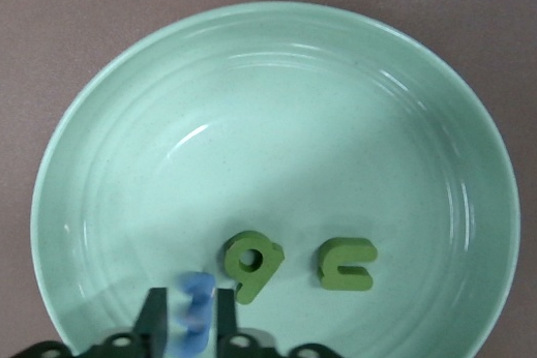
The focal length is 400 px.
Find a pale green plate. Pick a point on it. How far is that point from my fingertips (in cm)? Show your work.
Where the fingertips would meet: at (190, 326), depth ≈ 16.4 cm
Pale green plate: at (302, 124), depth ≈ 17.3 cm
Ahead = object depth − fingertip depth = 17.3 − 16.4 = 0.9 cm
Right of the fingertips ≈ 4.8 cm
Down from the fingertips ≈ -8.4 cm
Straight-line distance = √(ahead² + right² + down²) = √(0.9² + 4.8² + (-8.4)²) = 9.7 cm
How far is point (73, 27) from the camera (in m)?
0.173
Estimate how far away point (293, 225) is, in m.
0.185
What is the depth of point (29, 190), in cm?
19.3
